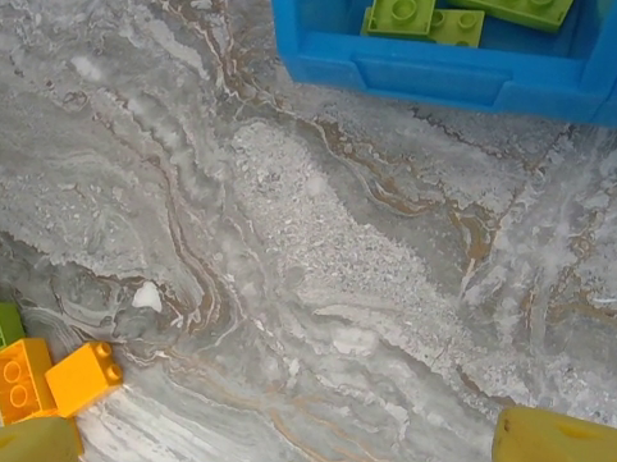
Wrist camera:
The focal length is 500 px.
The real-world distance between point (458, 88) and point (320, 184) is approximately 9.2 centimetres.
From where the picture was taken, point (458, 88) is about 24.9 centimetres away.
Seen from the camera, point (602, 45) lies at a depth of 20.3 centimetres.
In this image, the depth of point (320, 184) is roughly 29.8 centimetres.
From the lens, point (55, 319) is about 32.5 centimetres away.
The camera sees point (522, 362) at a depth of 25.4 centimetres.
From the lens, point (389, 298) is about 27.6 centimetres away.
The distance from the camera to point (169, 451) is 28.8 centimetres.
